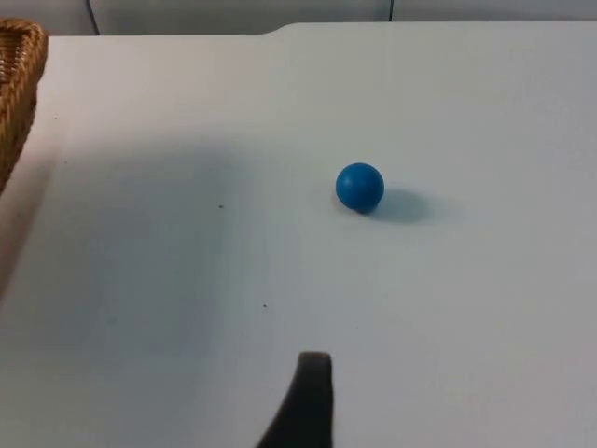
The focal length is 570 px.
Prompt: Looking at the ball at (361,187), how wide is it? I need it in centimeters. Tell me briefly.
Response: 4.4 centimeters wide.

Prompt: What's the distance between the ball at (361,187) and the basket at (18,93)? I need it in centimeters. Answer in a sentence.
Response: The distance is about 28.5 centimeters.

